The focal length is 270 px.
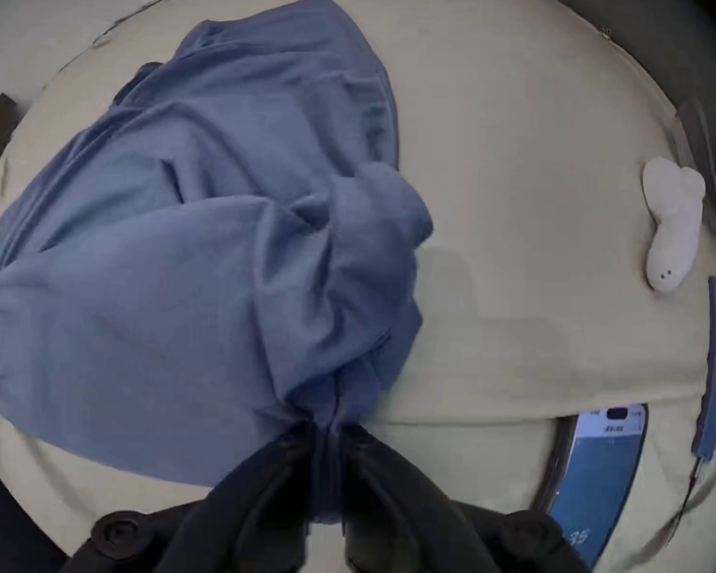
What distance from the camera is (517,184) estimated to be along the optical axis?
5.13 inches

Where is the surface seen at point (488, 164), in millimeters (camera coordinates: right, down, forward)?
(74, -69, 134)

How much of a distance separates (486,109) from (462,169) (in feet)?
0.194

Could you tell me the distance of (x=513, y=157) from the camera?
0.133m

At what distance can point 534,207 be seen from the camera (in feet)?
0.416

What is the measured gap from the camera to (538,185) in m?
0.129

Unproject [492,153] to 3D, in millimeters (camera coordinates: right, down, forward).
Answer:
(79, -78, 135)

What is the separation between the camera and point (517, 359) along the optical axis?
0.112 m

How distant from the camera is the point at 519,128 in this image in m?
0.137

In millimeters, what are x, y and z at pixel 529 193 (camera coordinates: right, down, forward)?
(96, -53, 129)

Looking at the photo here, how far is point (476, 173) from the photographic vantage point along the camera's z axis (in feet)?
0.438

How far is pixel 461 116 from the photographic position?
0.470ft

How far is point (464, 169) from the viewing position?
0.135 m
